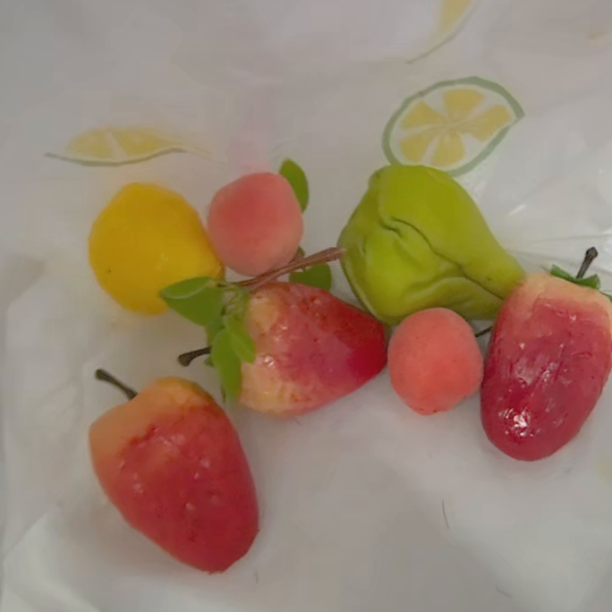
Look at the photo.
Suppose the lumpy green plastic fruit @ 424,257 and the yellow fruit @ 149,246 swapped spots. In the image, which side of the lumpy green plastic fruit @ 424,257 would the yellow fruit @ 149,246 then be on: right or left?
right

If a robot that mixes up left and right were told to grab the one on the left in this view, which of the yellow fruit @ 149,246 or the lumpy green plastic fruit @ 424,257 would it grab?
the lumpy green plastic fruit

